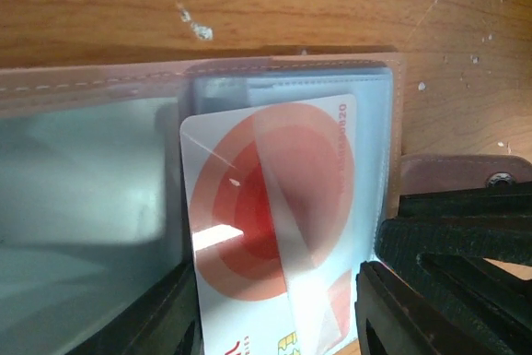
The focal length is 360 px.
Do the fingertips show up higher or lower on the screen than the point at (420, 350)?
In the picture, the fingertips appear higher than the point at (420, 350).

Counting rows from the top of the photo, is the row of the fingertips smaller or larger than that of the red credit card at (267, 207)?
The row number is larger for the fingertips.

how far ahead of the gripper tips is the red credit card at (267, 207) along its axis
It's 11 millimetres.

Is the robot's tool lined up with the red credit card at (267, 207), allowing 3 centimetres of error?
Yes

